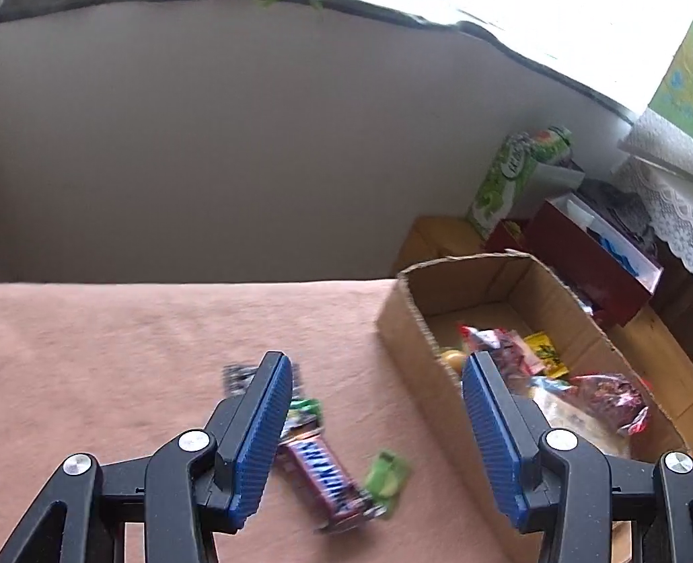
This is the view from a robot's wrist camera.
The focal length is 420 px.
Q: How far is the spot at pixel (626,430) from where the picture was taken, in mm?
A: ~246 mm.
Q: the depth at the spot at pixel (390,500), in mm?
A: ~236 mm.
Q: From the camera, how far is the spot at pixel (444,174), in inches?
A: ~35.0 in.
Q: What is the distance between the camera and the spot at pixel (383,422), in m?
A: ~0.280 m.
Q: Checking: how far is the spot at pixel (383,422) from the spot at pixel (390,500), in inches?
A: ~2.4 in.
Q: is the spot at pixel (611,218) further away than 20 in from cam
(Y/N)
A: Y.
